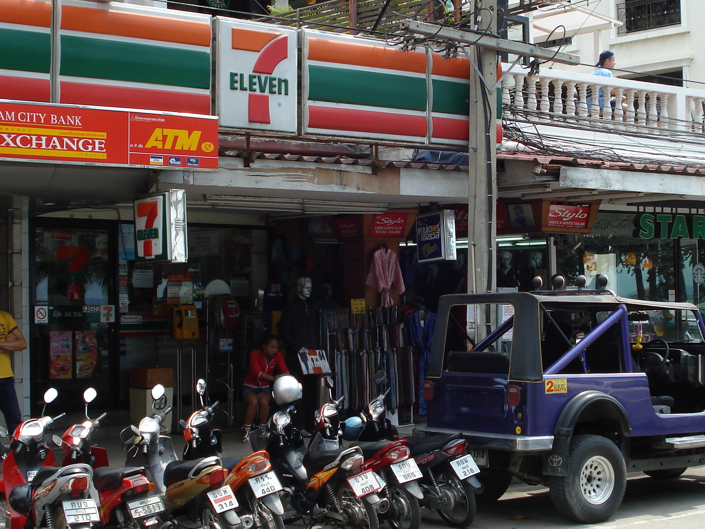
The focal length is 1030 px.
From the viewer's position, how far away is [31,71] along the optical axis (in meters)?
9.63

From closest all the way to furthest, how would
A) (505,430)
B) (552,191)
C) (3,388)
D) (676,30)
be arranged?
(505,430) < (3,388) < (552,191) < (676,30)

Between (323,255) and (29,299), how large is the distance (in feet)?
12.9

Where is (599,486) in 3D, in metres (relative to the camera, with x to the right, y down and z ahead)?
(2.15, 1.94, 8.92)

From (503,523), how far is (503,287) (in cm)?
591

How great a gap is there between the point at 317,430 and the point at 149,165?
2.89m

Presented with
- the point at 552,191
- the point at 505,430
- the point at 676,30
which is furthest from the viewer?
the point at 676,30

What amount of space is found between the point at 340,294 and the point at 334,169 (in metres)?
3.12

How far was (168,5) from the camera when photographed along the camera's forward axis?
16404 mm

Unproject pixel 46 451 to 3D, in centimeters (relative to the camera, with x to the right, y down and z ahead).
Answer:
(-232, 142, 797)

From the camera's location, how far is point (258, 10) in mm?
16845

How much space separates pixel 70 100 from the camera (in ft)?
32.3

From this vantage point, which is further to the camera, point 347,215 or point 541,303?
point 347,215

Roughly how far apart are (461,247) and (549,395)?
635 cm

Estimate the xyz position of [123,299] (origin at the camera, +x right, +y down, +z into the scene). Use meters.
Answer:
(-3.09, 0.48, 14.06)

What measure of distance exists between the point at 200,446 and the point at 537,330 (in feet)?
9.62

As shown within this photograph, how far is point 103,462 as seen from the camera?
909 cm

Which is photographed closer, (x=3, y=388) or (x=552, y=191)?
(x=3, y=388)

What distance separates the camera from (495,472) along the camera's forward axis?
383 inches

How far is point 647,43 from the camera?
27544mm

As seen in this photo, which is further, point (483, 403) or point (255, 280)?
point (255, 280)

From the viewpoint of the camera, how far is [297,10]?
12.8m

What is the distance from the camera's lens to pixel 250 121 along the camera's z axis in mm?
10712
